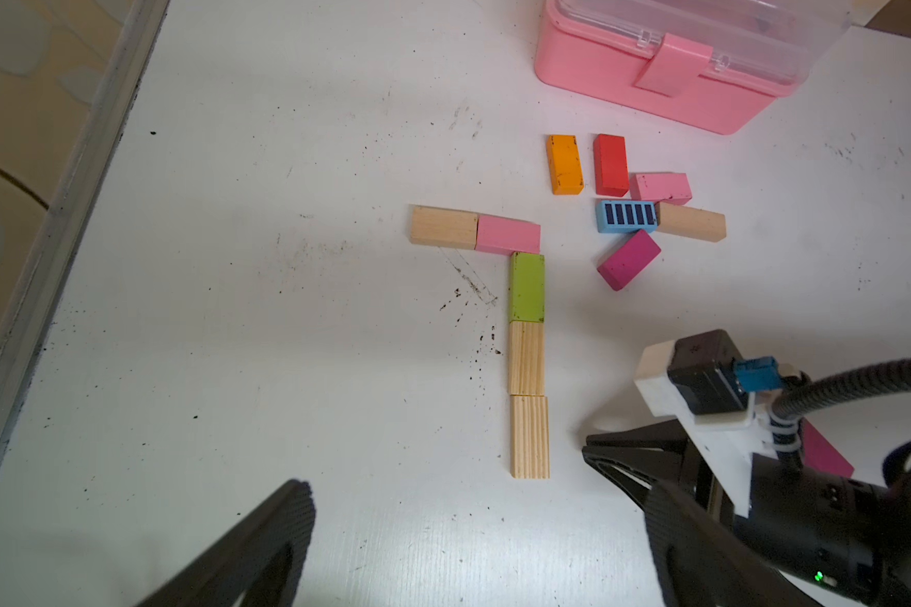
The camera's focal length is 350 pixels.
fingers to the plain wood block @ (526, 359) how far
20.2 centimeters.

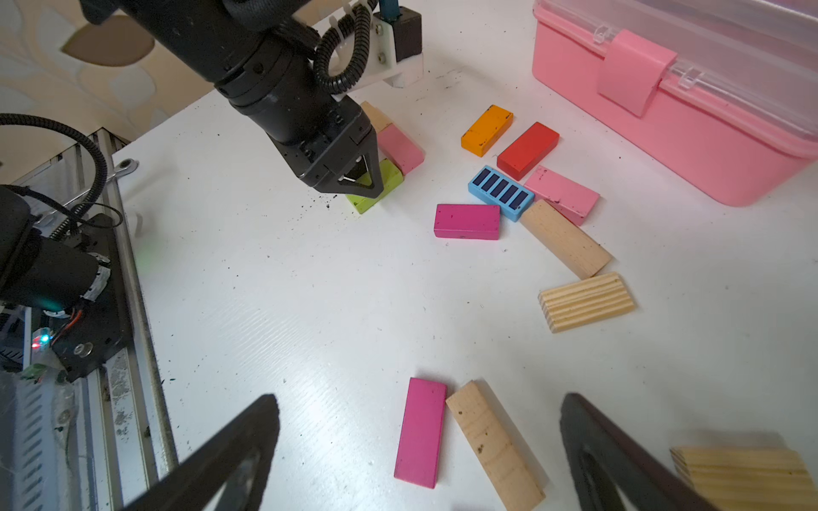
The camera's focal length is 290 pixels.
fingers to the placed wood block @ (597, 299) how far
19.2 centimeters.

